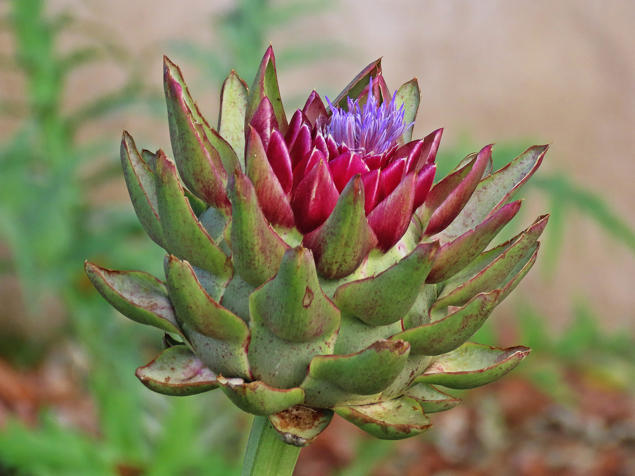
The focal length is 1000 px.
<question>What is the distance between the camera and the purple floret (inches)?</question>
<answer>11.3 inches</answer>
<question>How wide does the hand have to open to take the purple floret (inches)?</question>
<answer>1.0 inches</answer>
<question>How wide is the artichoke, for grasping purposes (inches)?</question>
<answer>4.4 inches</answer>
<question>the depth at the artichoke (inches)?</question>
<answer>10.4 inches</answer>
